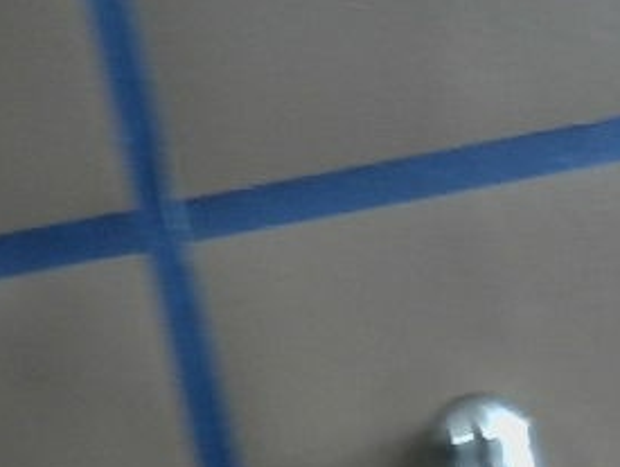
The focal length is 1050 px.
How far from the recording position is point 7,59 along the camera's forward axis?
0.827 feet

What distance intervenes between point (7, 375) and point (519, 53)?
139 mm

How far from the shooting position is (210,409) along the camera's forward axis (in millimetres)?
244

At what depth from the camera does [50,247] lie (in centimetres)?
25.1

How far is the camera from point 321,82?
0.791ft

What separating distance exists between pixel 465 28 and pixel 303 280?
0.067 meters

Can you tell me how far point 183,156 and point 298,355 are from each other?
0.052 meters

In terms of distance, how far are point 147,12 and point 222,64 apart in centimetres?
2.0

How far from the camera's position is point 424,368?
23.7 centimetres

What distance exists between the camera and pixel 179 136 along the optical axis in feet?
0.807

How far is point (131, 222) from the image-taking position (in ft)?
0.813

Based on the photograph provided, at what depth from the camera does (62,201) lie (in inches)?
9.85

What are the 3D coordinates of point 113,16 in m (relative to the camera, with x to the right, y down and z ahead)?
(-0.043, -0.048, 0.248)

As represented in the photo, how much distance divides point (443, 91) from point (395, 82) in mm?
11

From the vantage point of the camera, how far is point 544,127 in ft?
0.765

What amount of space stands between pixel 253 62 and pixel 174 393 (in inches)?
3.06

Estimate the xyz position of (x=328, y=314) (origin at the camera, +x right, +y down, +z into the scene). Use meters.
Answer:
(0.004, 0.019, 0.240)

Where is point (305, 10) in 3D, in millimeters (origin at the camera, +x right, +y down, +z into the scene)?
(-1, -50, 242)
